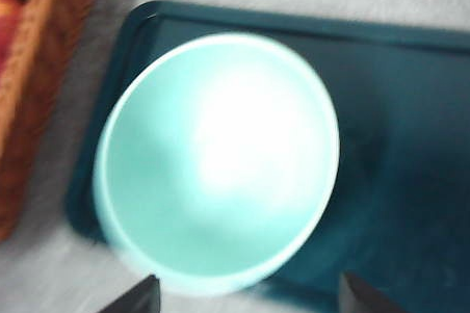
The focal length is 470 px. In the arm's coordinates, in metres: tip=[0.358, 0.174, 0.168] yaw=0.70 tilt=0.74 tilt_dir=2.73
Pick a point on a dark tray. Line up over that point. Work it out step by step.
Dark tray: at (454, 118)
Going straight down, the gripper lands at: (344, 300)
Gap right in the picture ≈ 0.060 m
Gap up in the picture ≈ 0.092 m
Picture right, in the arm's axes = (cos(yaw), sin(yaw)) = (cos(0.70), sin(0.70)) = (0.765, 0.644)
Picture up, in the arm's axes = (-sin(yaw), cos(yaw)) = (-0.644, 0.765)
Move = gap right × picture right + gap up × picture up = 0.060 × (0.765, 0.644) + 0.092 × (-0.644, 0.765) = (-0.013, 0.109) m
Goal = tip + move = (0.358, 0.174) + (-0.013, 0.109) = (0.345, 0.283) m
Distance to move = √((-0.013)² + 0.109²) = 0.110 m
Lined up before moving (within 0.02 m)? 0.110 ≥ 0.02, so no
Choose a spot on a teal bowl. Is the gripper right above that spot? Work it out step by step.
Teal bowl: at (216, 162)
Going straight down, the gripper lands at: (344, 300)
Gap right in the picture ≈ -0.069 m
Gap up in the picture ≈ 0.078 m
Picture right, in the arm's axes = (cos(yaw), sin(yaw)) = (cos(0.70), sin(0.70)) = (0.765, 0.644)
Picture up, in the arm's axes = (-sin(yaw), cos(yaw)) = (-0.644, 0.765)
Move = gap right × picture right + gap up × picture up = -0.069 × (0.765, 0.644) + 0.078 × (-0.644, 0.765) = (-0.103, 0.015) m
Goal = tip + move = (0.358, 0.174) + (-0.103, 0.015) = (0.255, 0.189) m
Distance to move = √((-0.103)² + 0.015²) = 0.104 m
Lined up (within 0.02 m)? 0.104 ≥ 0.02, so no
